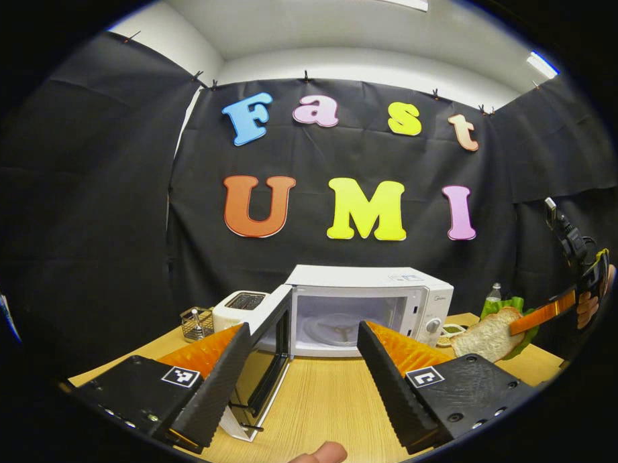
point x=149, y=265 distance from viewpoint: 671 millimetres
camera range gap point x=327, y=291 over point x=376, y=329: 292 millimetres
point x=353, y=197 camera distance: 849 millimetres
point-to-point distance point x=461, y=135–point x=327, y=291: 1140 millimetres
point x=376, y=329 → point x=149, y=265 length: 872 millimetres
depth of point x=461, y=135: 820 millimetres
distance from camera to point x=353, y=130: 854 millimetres
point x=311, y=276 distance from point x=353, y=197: 469 millimetres
